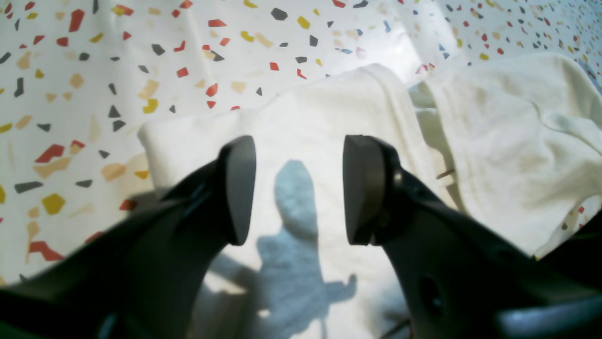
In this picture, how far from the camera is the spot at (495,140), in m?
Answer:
approximately 0.212 m
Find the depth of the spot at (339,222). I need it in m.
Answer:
approximately 0.179 m
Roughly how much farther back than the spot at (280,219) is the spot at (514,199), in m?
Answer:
approximately 0.043 m
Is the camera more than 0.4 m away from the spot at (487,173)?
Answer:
no
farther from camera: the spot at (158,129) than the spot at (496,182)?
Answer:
no
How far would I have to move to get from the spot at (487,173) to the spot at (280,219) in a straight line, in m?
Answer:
approximately 0.172 m
